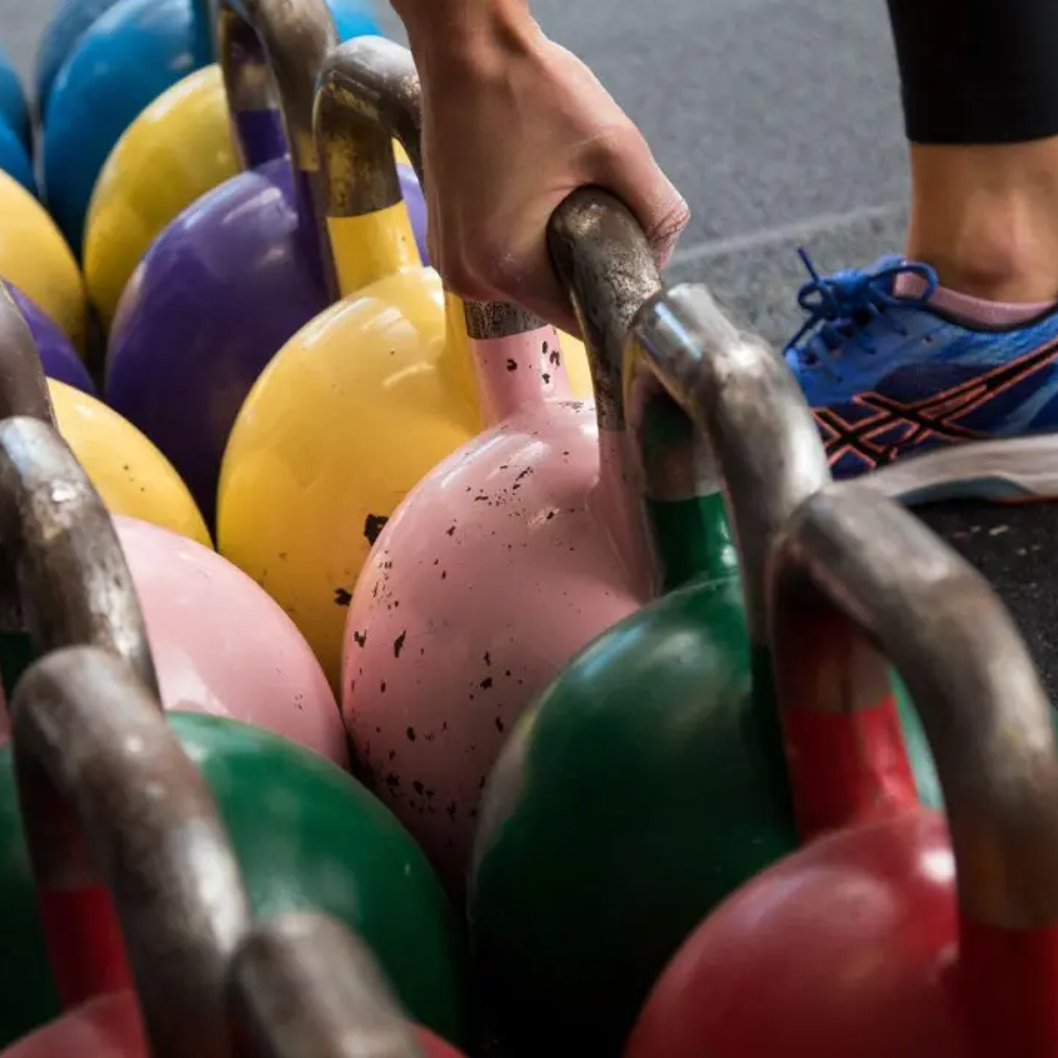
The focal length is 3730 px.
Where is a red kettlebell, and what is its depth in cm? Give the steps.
Location: (169, 897)
Endpoints: (12, 698), (292, 1054)
Span in pixels = √((292 - 12)² + (1054 - 698)²) = 453 px
Actual span ≈ 13.0 cm
Distance = focal length · actual span / span in pixels = 3730 · 13.0 / 453 = 107.0 cm
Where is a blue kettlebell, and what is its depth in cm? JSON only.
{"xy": [145, 15], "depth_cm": 199.8}
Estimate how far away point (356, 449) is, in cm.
152.6
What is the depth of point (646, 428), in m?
1.295
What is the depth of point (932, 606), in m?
1.075
